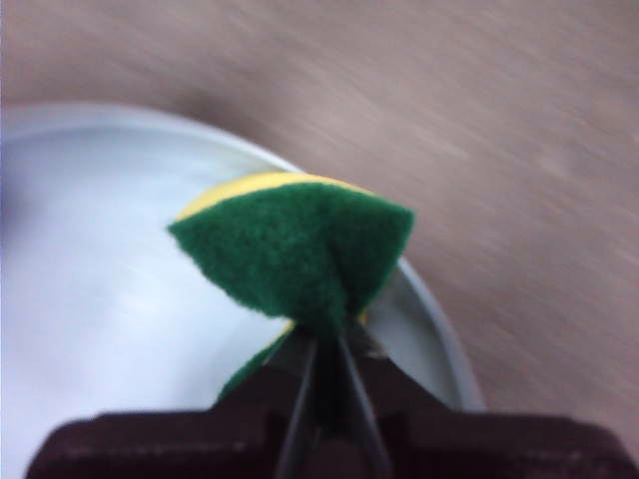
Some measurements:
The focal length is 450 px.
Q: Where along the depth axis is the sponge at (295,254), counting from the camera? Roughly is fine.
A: 11 cm
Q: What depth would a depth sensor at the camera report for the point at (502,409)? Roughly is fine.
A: 27 cm
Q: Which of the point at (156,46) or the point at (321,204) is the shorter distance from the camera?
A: the point at (321,204)
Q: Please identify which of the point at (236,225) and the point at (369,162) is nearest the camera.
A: the point at (236,225)
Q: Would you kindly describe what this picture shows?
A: A dark gripper holds a folded green and yellow sponge over a pale, round dish on a blurry brownish surface.
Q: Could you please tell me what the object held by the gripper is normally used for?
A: Scrubbing and cleaning dishes
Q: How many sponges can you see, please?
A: Just one
